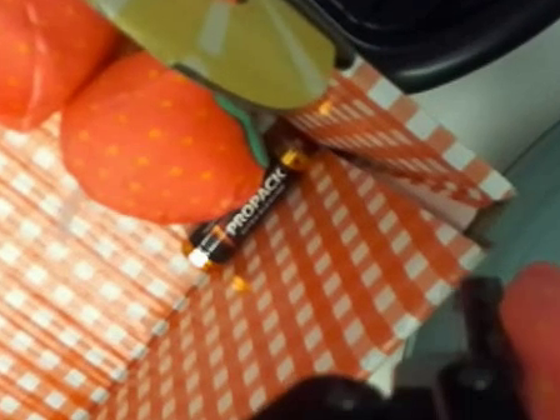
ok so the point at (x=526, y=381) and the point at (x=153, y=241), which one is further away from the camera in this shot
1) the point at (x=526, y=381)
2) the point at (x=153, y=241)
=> 2) the point at (x=153, y=241)
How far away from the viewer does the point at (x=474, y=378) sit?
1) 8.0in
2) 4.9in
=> 2) 4.9in
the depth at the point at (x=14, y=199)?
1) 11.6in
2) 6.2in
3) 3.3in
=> 1) 11.6in
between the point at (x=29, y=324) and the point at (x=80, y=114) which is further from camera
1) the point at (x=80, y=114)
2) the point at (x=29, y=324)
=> 2) the point at (x=29, y=324)
